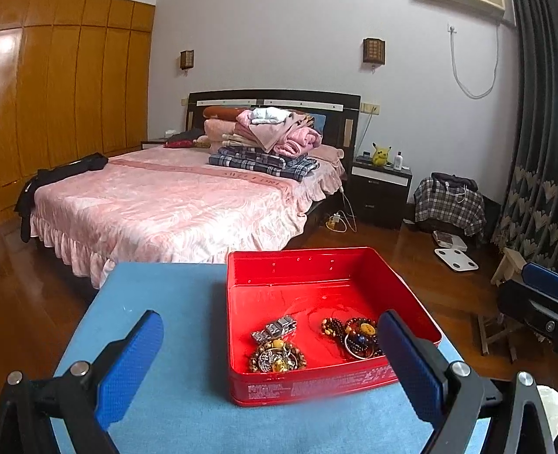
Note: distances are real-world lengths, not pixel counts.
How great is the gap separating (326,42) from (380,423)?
269.5 centimetres

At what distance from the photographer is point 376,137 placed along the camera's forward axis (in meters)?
2.208

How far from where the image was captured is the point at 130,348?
0.250 feet

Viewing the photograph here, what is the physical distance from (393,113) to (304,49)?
40.62 inches

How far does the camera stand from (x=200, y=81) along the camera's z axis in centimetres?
271.8

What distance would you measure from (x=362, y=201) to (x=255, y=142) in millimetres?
1040

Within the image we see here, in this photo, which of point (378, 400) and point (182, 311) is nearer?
point (378, 400)

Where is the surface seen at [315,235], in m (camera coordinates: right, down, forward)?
(0.250, 0.060, 1.833)

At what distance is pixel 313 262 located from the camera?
441 mm

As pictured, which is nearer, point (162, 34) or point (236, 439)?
point (236, 439)

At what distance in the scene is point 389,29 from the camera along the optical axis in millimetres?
1771

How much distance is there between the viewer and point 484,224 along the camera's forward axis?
1.753 metres

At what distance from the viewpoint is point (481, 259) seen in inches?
65.39

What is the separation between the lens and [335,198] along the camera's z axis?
208.1cm

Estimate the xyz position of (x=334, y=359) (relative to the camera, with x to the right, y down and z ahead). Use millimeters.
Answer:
(72, 167, 307)

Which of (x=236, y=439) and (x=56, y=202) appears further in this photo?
(x=56, y=202)

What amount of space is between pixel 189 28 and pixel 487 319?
393.6cm
